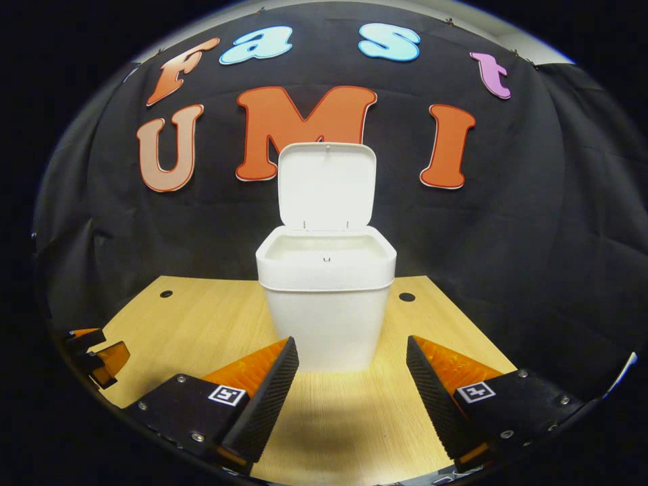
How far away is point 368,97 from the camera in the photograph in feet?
1.362

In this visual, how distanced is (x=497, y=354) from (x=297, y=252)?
20.77 inches

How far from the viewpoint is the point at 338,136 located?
466 millimetres

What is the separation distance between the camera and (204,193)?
53.9 centimetres

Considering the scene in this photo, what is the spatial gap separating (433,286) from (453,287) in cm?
11.9

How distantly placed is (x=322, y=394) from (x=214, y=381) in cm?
31.2

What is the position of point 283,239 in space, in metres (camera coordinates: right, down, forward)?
(-0.076, -0.008, 0.403)

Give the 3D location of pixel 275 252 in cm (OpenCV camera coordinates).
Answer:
(-7.9, 1.6, 34.7)

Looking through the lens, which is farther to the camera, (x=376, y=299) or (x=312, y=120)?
(x=312, y=120)

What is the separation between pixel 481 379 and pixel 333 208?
1.282ft

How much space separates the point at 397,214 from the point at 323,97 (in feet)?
1.357

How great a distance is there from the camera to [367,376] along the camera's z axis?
32.9cm

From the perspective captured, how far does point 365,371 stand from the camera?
1.124ft

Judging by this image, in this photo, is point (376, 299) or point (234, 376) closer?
point (234, 376)

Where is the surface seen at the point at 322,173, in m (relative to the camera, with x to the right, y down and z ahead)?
(-0.004, -0.150, 0.389)

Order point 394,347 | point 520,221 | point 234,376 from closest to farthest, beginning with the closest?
point 234,376, point 394,347, point 520,221

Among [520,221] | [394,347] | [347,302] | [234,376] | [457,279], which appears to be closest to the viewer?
[234,376]

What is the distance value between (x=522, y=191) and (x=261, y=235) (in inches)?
33.19

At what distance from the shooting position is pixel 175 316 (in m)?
0.484

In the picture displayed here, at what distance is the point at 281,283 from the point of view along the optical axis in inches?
10.06

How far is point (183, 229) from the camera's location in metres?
0.587

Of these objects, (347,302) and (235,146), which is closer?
(347,302)

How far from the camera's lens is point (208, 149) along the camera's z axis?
476 mm
